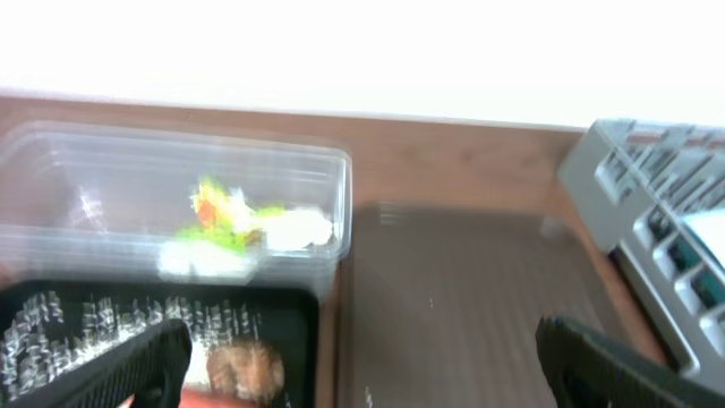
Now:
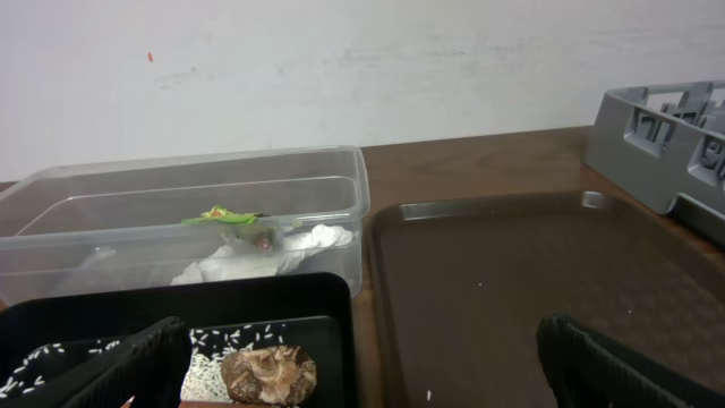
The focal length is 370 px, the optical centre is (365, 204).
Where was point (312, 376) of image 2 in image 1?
[280, 376]
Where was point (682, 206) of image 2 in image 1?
[619, 253]
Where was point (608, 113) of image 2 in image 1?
[591, 144]
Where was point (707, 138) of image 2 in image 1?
[656, 207]
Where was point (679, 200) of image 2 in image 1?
[617, 247]
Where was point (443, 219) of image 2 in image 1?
[414, 223]
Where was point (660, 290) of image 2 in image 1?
hidden
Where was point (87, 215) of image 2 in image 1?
[73, 167]
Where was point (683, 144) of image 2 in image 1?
[636, 205]
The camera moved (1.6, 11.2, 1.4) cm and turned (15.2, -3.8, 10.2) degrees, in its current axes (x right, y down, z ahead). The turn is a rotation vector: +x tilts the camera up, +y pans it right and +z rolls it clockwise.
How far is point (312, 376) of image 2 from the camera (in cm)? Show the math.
In image 1: (280, 376)
Lens distortion: small
Without the rotation = (280, 376) rotated by (-15.2, 3.8, -10.2) degrees = (339, 526)
Shift in y = 526 - 376 = 150 px
Pixels from centre = 526 - 204 = 322 px
Depth = (focal length * move down - pixels from centre * move ahead) / shift = (370 * 11.2 - 322 * 1.4) / 150 = (4144 - 450.8) / 150 = 3693.2 / 150 = 24.6 cm
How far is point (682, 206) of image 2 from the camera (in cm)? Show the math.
In image 1: (619, 253)
Lens distortion: small
Without the rotation = (619, 253) rotated by (-15.2, 3.8, -10.2) degrees = (688, 309)
Shift in y = 309 - 206 = 103 px
Pixels from centre = 309 - 204 = 105 px
Depth = (focal length * move down - pixels from centre * move ahead) / shift = (370 * 11.2 - 105 * 1.4) / 103 = (4144 - 147) / 103 = 3997 / 103 = 38.8 cm
